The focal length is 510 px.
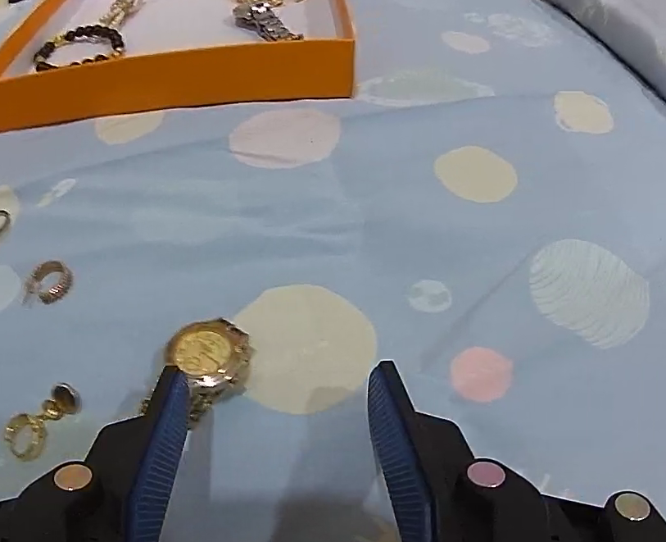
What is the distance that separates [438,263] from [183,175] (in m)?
0.110

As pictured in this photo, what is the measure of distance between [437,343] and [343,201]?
6.9cm

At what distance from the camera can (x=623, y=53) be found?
272mm

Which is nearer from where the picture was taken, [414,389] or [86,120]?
[414,389]

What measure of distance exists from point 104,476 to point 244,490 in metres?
0.060

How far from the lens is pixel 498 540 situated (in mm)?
66

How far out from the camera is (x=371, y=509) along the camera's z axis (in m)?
0.125

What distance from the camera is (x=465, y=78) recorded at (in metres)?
0.255

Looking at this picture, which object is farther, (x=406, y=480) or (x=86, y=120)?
(x=86, y=120)

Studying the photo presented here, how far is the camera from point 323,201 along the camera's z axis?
195 mm

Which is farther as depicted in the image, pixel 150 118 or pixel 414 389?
pixel 150 118

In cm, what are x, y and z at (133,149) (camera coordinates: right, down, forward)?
(-9.1, -5.6, 21.6)

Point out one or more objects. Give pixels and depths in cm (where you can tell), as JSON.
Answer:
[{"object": "gold watch", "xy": [209, 352], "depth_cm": 14.2}, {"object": "black bead bracelet", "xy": [78, 44]}, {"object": "orange box", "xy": [164, 85], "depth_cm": 22.6}]

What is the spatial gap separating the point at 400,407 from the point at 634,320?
10.8 cm

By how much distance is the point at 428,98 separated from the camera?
0.241 m

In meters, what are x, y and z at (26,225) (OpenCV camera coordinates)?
(-0.130, -0.019, 0.189)

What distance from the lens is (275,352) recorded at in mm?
155

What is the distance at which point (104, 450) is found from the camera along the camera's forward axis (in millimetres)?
82
